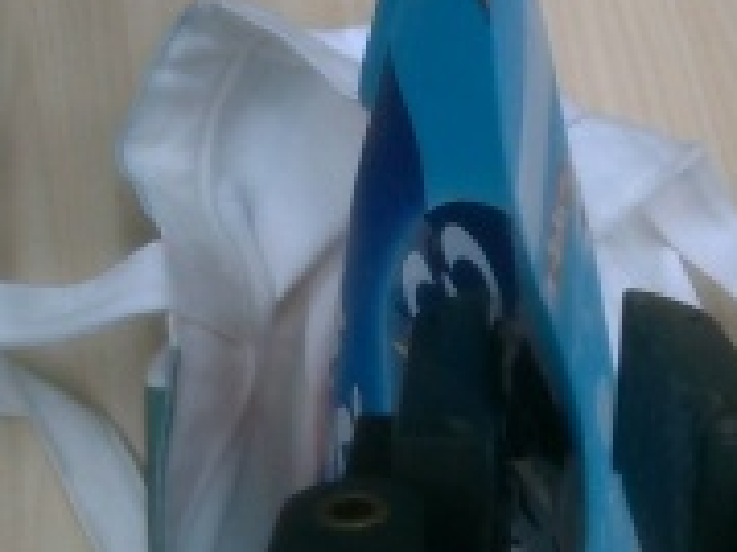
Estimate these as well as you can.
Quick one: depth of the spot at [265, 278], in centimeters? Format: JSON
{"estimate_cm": 27.9}
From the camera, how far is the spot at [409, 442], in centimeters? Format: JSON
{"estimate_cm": 7.6}
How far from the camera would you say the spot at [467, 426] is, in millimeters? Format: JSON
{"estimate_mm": 78}
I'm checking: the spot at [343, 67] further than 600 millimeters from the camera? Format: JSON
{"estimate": false}
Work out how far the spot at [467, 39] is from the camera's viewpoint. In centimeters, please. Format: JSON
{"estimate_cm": 9.2}
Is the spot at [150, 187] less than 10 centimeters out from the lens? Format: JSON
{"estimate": false}
